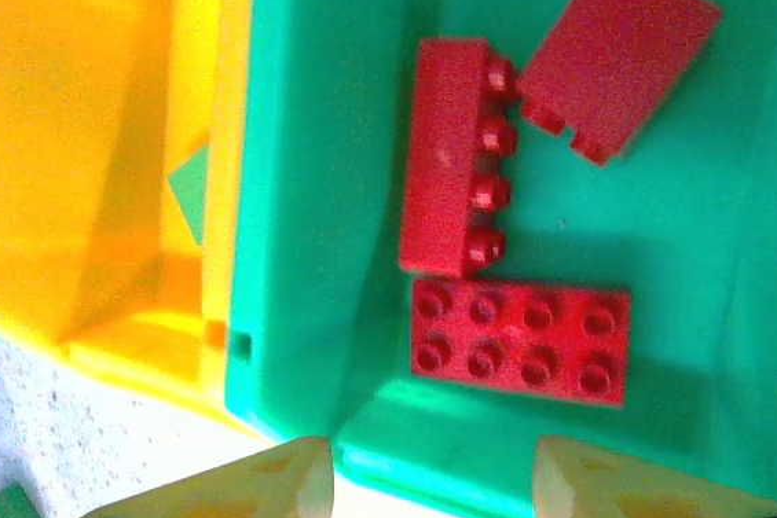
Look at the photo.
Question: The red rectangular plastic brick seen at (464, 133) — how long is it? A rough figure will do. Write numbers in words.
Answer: six centimetres

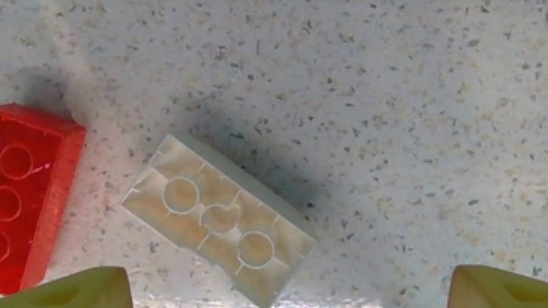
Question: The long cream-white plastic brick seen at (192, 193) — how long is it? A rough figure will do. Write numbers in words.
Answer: six centimetres

